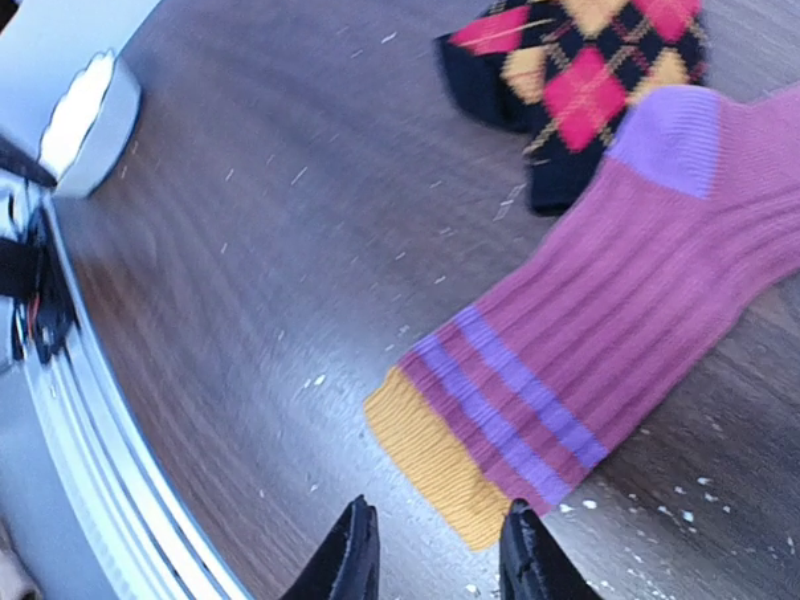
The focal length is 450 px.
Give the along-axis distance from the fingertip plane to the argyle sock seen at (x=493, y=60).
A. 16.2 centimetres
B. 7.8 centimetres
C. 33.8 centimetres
A
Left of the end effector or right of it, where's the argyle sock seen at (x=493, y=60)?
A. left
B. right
B
